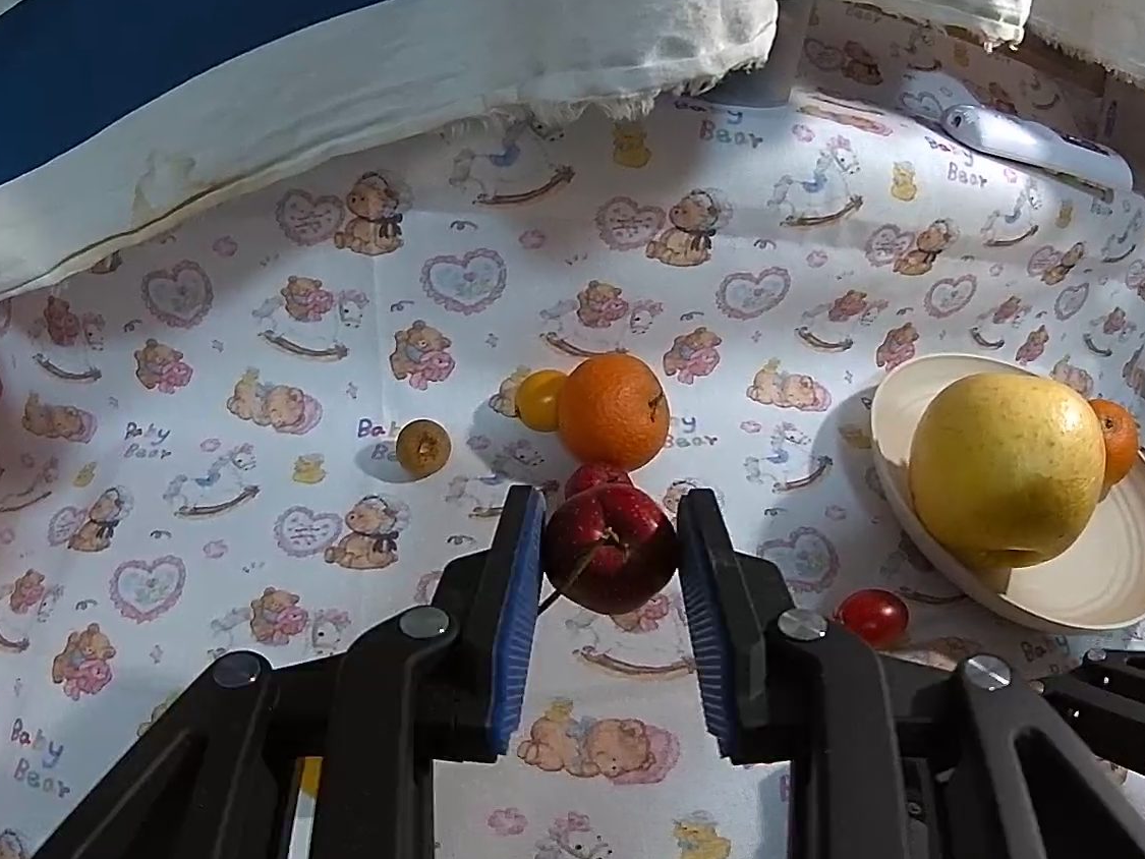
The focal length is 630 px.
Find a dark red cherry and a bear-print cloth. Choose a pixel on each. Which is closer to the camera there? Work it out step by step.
Dark red cherry: pixel (610, 548), depth ≈ 11.3 cm
Bear-print cloth: pixel (201, 378), depth ≈ 25.7 cm
Compare the depths: 11.3 < 25.7
Answer: dark red cherry
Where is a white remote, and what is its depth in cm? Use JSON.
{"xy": [1040, 149], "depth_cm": 26.9}
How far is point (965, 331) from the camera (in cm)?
34.3
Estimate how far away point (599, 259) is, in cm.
26.6
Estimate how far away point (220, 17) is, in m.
0.144
